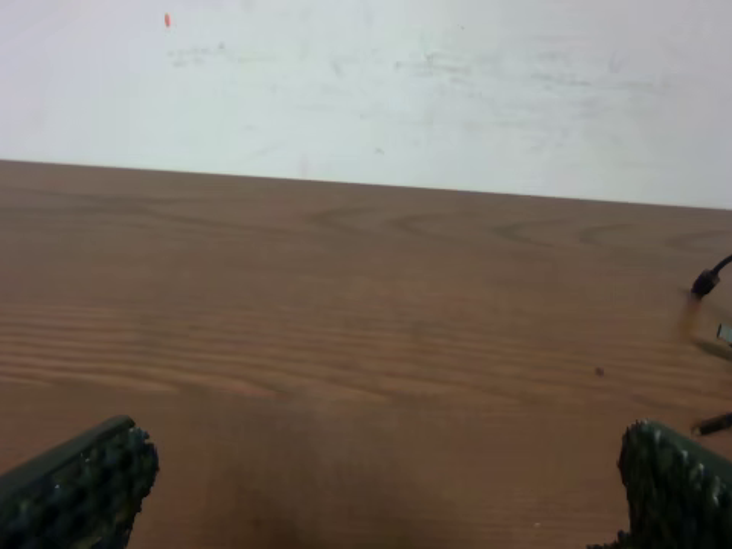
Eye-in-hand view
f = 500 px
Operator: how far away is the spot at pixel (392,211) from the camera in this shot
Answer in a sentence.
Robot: The camera sees the spot at pixel (392,211) at a depth of 54.6 centimeters.
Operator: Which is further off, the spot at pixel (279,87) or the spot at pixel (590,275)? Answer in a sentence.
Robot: Of the spot at pixel (279,87) and the spot at pixel (590,275), the one sitting further away is the spot at pixel (279,87).
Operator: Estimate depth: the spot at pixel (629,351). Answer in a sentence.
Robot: In this image, the depth of the spot at pixel (629,351) is roughly 36.4 centimeters.
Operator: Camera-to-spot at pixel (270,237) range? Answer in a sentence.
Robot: The distance from the camera to the spot at pixel (270,237) comes out to 48.6 centimeters.
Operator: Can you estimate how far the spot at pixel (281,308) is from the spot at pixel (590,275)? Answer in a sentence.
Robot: Measured in 3D, the distance from the spot at pixel (590,275) to the spot at pixel (281,308) is 28.4 centimeters.
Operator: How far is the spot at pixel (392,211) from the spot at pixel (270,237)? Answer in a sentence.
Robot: The distance separating the spot at pixel (392,211) and the spot at pixel (270,237) is roughly 14.0 centimeters.
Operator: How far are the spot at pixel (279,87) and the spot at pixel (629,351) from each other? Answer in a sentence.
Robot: Between the spot at pixel (279,87) and the spot at pixel (629,351), the distance is 43.9 centimeters.
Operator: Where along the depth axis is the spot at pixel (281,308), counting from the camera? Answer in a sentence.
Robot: The z-distance from the camera to the spot at pixel (281,308) is 39.0 centimeters.
